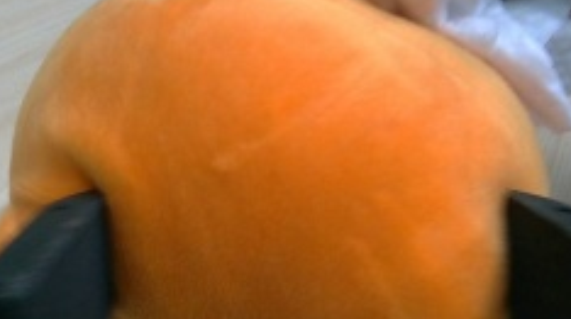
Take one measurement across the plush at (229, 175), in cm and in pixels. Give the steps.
True span: about 8.6 cm
Opposite edges: (12, 146), (501, 212)
Apparent span = sqrt((501 - 12)^2 + (212 - 146)^2) = 493 px
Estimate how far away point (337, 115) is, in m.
0.079
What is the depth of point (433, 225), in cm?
7.9
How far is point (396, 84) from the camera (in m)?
0.081
